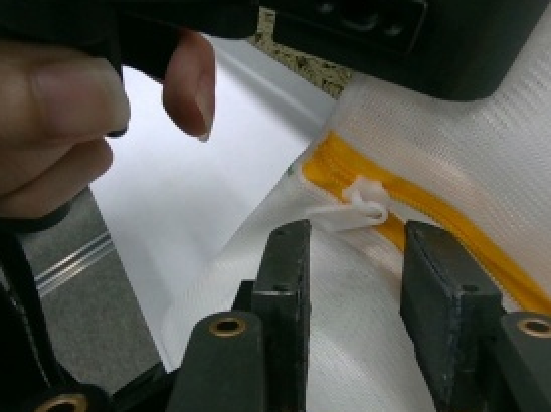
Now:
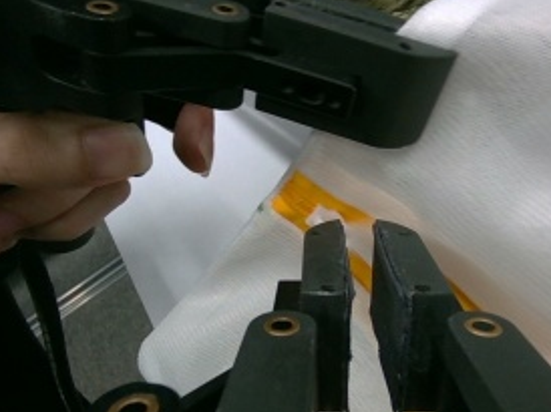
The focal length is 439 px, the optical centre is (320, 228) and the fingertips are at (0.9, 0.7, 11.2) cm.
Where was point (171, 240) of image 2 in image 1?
[165, 220]
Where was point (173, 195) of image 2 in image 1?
[167, 166]
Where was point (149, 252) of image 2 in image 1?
[139, 233]
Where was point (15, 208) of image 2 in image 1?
out of view
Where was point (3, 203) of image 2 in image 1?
out of view
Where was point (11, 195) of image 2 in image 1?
out of view
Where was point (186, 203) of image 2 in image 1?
[182, 176]
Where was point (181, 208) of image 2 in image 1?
[177, 182]
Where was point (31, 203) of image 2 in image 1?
out of view
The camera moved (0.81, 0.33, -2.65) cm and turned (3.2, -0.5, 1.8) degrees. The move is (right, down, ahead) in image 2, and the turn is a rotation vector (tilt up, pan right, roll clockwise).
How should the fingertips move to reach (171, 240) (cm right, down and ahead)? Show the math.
Match in image 1: (165, 220)
Lens distortion: small
With the camera's turn undone = (165, 220) rotated by (-3.2, 0.5, -1.8) degrees = (169, 249)
Shift in y = 249 − 240 = 9 px, too small to triangulate
Estimated depth ≈ 22.2 cm
Right of the camera = (x − centre x) × depth / focal length = (171 − 320) × 22.2 / 439 = -7.5 cm
Down from the camera = (y − centre y) × depth / focal length = (240 − 228) × 22.2 / 439 = 0.6 cm
Offset = (right, down, depth) − fingertips = (-7.5, 0.6, 22.2) − (0.9, 0.7, 11.2) = (-8.4, -0.1, 11.0) cm
Would closing now pinch that exact spot? no
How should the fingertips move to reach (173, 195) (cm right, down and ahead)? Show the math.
Match in image 1: (167, 166)
Lens distortion: small
With the camera's turn undone = (167, 166) rotated by (-3.2, 0.5, -1.8) degrees = (171, 196)
Shift in x = 171 − 173 = -2 px, too small to triangulate
Estimated depth ≈ 24.9 cm
Right of the camera = (x − centre x) × depth / focal length = (173 − 320) × 24.9 / 439 = -8.3 cm
Down from the camera = (y − centre y) × depth / focal length = (195 − 228) × 24.9 / 439 = -1.9 cm
Offset = (right, down, depth) − fingertips = (-8.3, -1.9, 24.9) − (0.9, 0.7, 11.2) = (-9.2, -2.6, 13.7) cm
Would closing now pinch that exact spot? no
